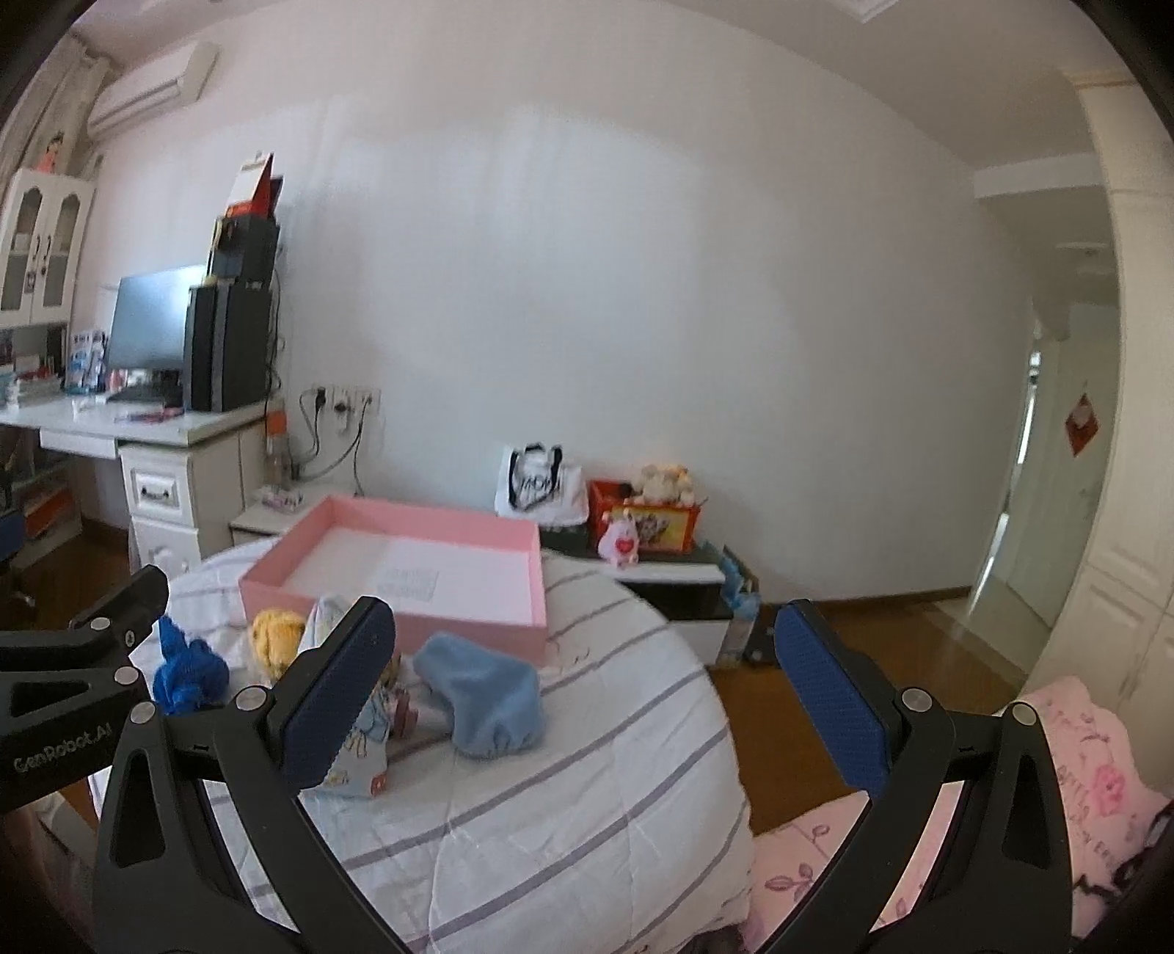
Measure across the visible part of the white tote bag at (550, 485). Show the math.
Real size ≈ 28.2 cm
Edges: (498, 481), (585, 489)
Size in pixels = √((585 - 498)² + (489 - 481)²) = 87 px
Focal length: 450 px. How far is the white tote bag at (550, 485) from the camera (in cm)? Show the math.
Distance from the camera = focal length · real size / size in pixels = 450 · 28.2 / 87 = 145.9 cm
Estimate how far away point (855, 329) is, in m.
1.59
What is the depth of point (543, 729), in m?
0.30
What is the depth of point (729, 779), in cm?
27.3
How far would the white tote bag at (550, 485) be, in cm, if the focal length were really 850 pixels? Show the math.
Distance from the camera = focal length · real size / size in pixels = 850 · 28.2 / 87 = 275.5 cm
